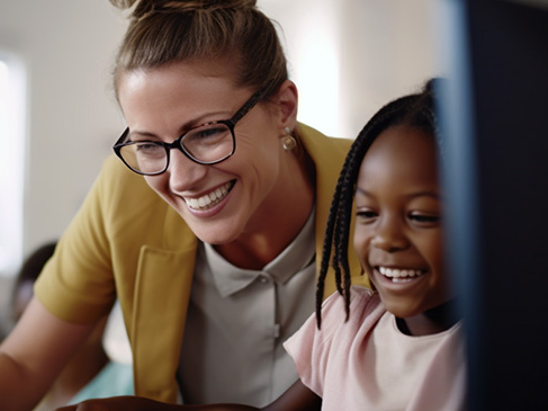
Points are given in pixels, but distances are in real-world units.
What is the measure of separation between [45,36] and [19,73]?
0.82ft

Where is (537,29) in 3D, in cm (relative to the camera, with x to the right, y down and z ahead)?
(16, -11, 55)

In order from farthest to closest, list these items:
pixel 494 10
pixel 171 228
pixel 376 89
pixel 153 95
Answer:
pixel 376 89
pixel 171 228
pixel 153 95
pixel 494 10

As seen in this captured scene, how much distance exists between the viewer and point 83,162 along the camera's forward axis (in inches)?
188

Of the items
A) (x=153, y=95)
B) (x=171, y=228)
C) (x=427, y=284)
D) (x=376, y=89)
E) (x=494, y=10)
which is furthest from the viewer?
(x=376, y=89)

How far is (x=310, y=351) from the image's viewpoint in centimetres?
101

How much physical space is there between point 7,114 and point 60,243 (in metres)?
3.29

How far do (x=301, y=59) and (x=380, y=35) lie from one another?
0.53 meters

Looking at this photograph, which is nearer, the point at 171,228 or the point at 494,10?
the point at 494,10

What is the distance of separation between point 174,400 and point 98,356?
78 centimetres

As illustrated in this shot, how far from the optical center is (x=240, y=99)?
1237 mm

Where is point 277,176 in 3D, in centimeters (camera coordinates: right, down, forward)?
(0, -4, 132)

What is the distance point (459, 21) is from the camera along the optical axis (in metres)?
0.51

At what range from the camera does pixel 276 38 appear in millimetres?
1351

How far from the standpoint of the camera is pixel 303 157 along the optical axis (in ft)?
4.62

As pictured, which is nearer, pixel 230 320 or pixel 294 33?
pixel 230 320

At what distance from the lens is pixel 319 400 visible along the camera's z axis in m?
1.01

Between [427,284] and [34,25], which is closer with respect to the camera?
[427,284]

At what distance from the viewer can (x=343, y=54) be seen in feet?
17.6

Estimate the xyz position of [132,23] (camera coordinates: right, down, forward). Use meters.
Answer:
(-0.21, -0.27, 1.31)

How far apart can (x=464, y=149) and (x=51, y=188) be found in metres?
4.32

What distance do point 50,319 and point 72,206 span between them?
3352 mm

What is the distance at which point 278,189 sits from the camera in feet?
4.41
